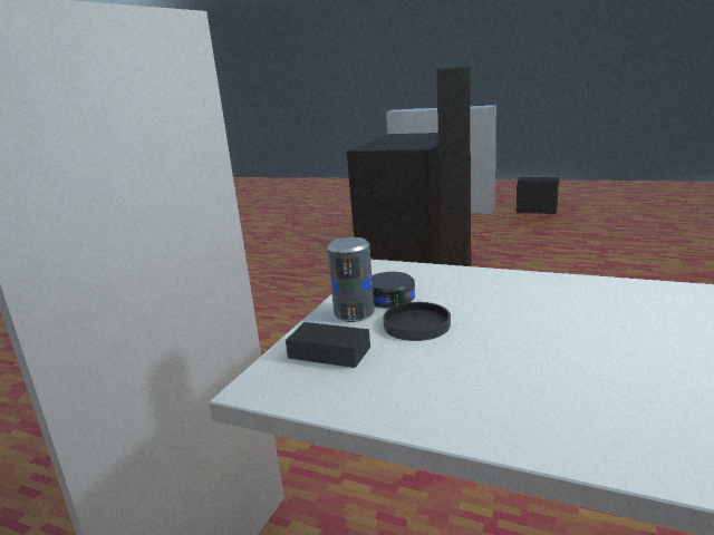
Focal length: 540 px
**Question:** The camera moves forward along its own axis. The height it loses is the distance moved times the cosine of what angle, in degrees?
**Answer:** About 70°.

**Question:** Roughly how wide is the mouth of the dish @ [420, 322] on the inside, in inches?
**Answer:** About 3.7 in.

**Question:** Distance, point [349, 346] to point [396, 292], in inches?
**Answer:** About 7.4 in.

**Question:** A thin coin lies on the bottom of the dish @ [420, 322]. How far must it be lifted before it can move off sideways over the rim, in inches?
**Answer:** About 0.5 in.

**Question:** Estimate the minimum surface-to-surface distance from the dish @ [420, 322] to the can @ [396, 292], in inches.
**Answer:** About 0.7 in.

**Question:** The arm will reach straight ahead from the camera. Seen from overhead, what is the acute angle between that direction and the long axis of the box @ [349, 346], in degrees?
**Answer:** About 66°.

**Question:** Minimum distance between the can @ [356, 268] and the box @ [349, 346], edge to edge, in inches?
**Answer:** About 2.6 in.

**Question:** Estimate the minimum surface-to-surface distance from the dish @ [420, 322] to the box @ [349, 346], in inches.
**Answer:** About 1.7 in.

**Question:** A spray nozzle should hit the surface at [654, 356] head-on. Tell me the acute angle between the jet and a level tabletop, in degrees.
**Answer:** About 90°.

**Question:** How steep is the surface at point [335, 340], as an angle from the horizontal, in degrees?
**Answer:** About 2°.

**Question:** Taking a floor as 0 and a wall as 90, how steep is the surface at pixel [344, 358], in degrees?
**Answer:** About 90°.

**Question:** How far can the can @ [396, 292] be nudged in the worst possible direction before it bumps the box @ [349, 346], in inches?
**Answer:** About 5.0 in.

